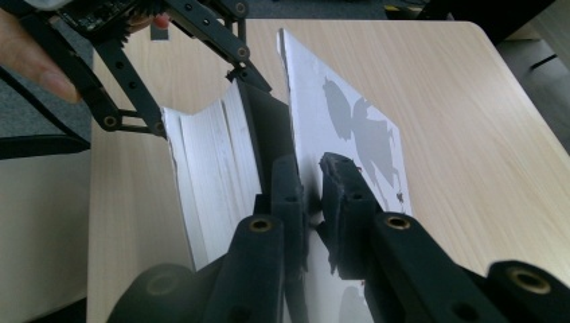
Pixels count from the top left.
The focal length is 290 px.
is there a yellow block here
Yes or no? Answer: no
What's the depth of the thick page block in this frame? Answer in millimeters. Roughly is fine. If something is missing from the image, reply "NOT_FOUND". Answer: 135 mm
